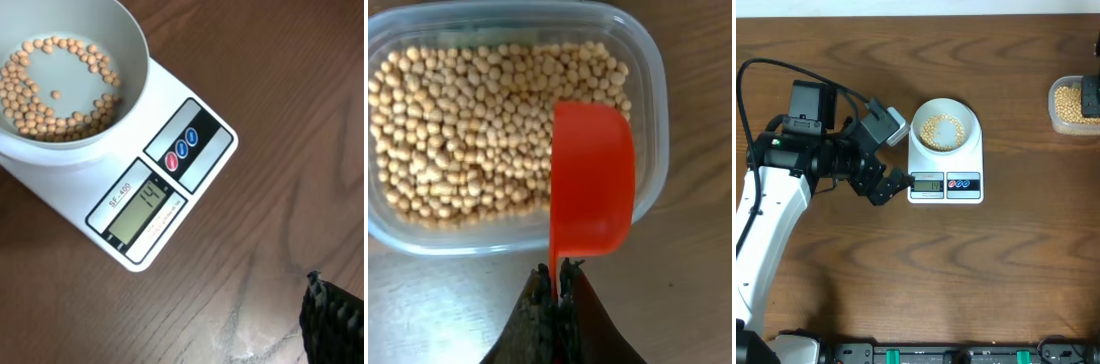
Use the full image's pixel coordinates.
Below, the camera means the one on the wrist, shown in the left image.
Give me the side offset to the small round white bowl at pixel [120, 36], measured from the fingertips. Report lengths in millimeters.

Maybe 20 mm to the left.

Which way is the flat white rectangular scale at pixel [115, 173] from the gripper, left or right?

Easy: left.

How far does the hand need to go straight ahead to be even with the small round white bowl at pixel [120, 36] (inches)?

Approx. 7.5 in.

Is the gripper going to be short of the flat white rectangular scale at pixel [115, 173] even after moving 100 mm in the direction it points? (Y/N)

Y

